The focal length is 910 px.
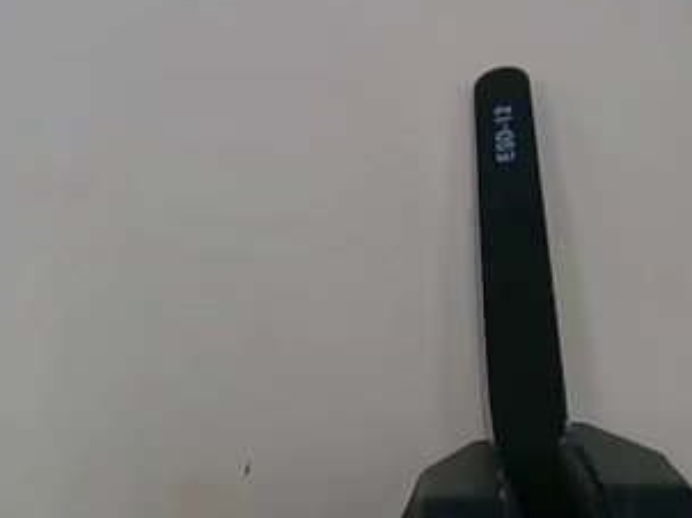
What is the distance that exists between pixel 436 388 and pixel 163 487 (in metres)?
0.034

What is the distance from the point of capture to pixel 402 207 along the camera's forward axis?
0.432 ft

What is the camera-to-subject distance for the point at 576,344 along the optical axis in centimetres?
11.2

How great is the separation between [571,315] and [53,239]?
0.075 meters

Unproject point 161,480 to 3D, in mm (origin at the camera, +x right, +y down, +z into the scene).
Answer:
(-22, 26, 108)

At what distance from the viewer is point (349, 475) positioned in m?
0.104

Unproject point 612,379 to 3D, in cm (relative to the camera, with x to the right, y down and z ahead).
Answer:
(3.3, 1.5, 10.8)

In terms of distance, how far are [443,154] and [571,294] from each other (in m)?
0.032

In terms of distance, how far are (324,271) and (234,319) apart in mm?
14

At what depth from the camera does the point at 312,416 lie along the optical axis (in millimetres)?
111

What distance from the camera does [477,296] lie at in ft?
0.391

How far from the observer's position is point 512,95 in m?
0.140

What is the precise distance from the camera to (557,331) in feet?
0.364

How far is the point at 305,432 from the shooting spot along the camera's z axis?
0.109 meters

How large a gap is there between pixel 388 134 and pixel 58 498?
0.071 m

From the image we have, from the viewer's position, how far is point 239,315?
123 millimetres

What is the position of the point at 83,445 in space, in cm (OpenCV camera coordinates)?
(-3.2, 2.3, 11.2)
